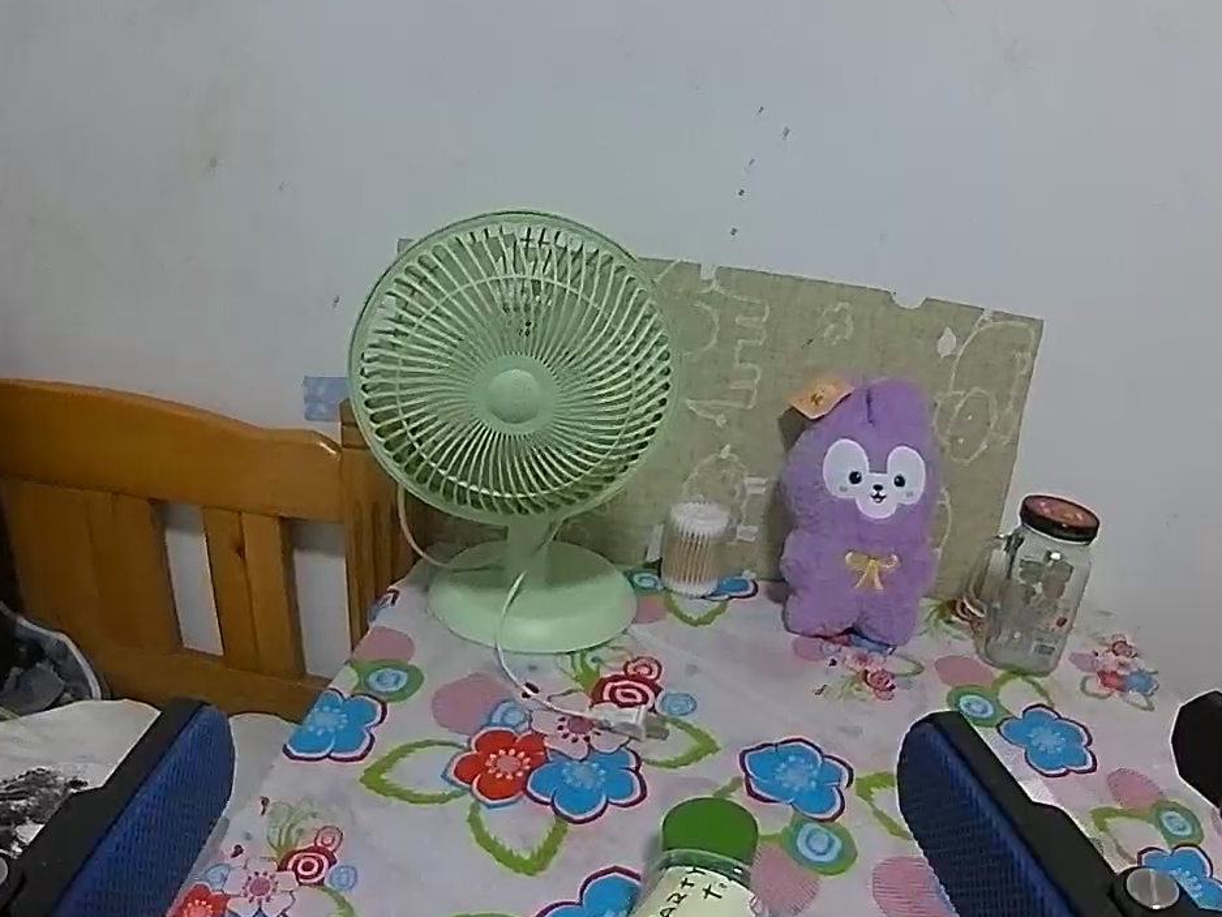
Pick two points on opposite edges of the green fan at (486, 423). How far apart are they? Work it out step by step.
Real span ~ 20.1 cm
Edge pixels: (351, 397), (645, 455)
Apparent span = sqrt((645 - 351)**2 + (455 - 397)**2) = 300 px
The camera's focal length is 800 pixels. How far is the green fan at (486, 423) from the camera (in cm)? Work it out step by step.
Depth = focal length * real span / apparent span = 800 * 20.1 / 300 = 53.6 cm
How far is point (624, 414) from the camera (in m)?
0.516
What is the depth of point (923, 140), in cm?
60.0
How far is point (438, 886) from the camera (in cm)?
37.7
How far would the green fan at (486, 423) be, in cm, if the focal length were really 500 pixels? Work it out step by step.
Depth = focal length * real span / apparent span = 500 * 20.1 / 300 = 33.5 cm
